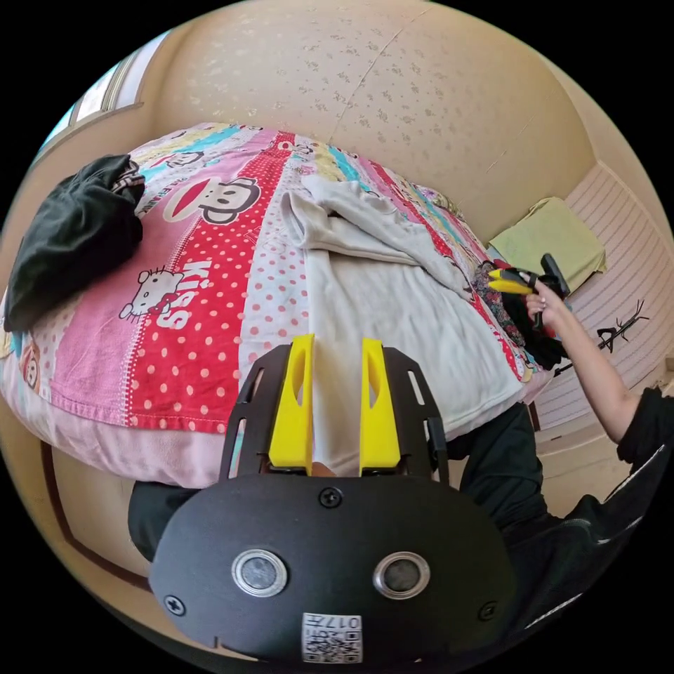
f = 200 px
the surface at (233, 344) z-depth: 178mm
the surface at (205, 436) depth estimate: 143mm
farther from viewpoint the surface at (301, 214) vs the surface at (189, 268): the surface at (301, 214)
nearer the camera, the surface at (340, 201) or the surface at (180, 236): the surface at (180, 236)
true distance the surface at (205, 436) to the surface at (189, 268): 206mm
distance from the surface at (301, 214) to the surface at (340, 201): 135mm
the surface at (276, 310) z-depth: 216mm
